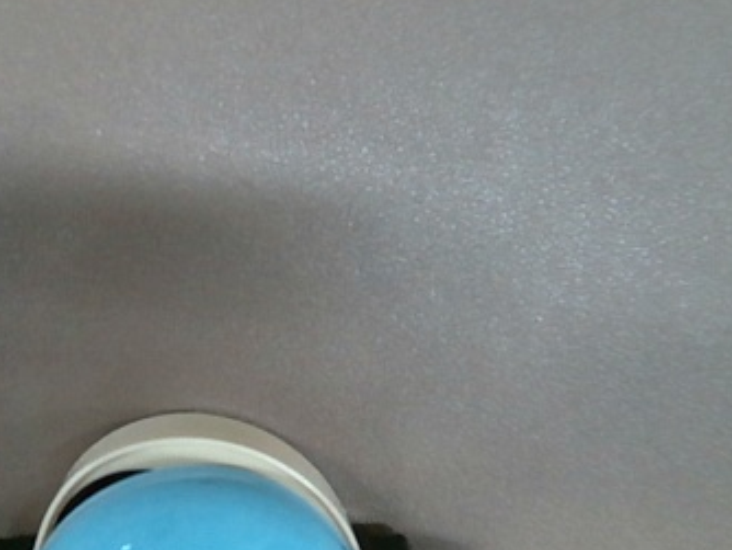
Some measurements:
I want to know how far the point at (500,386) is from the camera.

Roughly 15.5 cm.

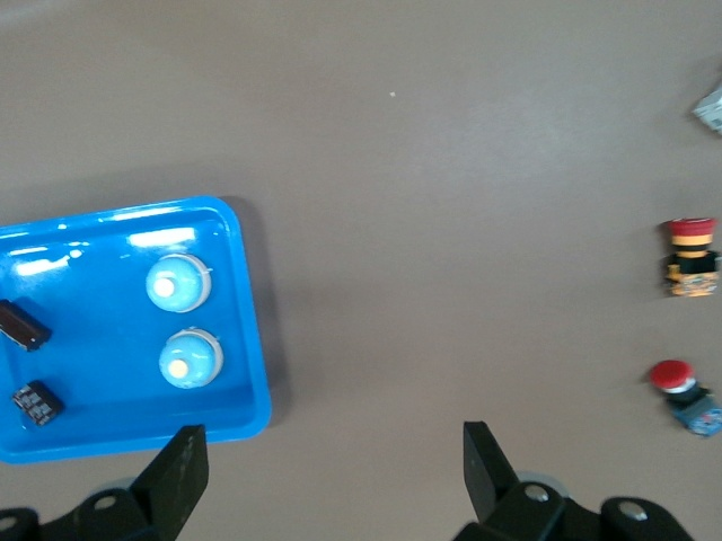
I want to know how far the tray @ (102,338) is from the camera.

Roughly 49.8 cm.

